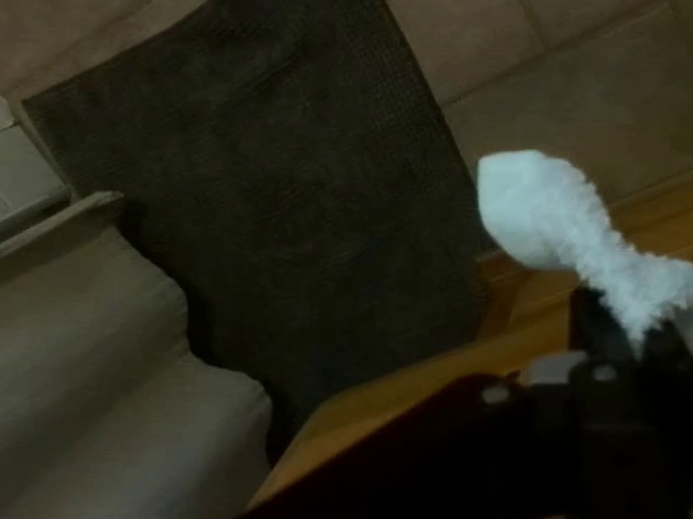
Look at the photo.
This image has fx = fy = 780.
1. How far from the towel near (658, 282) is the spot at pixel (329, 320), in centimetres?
Approx. 104.5cm
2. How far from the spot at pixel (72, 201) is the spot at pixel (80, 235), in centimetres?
Approx. 15.4cm
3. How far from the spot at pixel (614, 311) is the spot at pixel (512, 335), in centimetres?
Approx. 24.8cm
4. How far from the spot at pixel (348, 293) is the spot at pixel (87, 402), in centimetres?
Approx. 36.2cm
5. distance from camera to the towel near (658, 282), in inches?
Approx. 5.9in
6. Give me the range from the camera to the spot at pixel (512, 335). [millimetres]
Approx. 394mm
